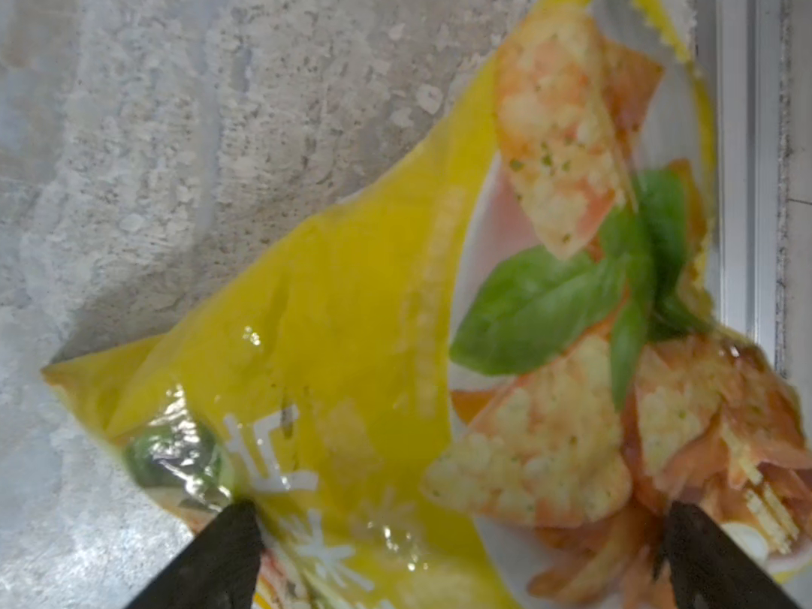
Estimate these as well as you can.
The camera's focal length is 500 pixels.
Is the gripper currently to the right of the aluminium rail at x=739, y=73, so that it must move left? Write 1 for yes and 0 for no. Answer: 0
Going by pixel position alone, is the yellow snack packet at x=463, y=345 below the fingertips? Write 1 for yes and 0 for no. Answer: 0
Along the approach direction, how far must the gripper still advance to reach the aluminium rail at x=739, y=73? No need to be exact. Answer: 12cm
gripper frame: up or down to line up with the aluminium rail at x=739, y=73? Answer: up
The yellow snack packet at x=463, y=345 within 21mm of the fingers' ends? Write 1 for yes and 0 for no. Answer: 0
